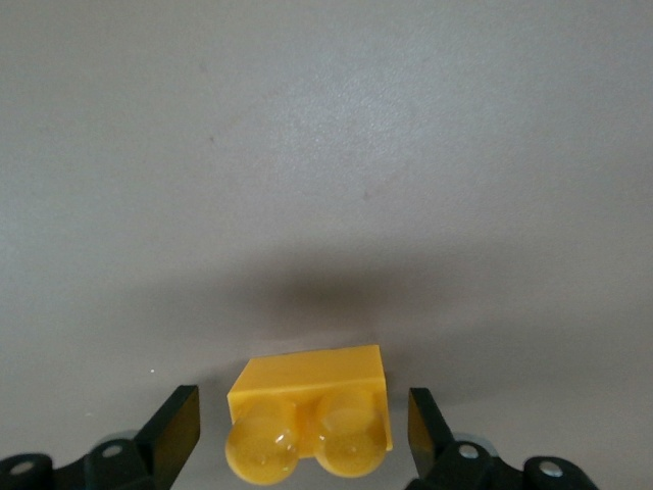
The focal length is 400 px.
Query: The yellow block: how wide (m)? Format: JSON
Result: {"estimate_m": 0.057}
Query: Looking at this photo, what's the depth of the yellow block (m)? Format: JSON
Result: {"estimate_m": 0.151}
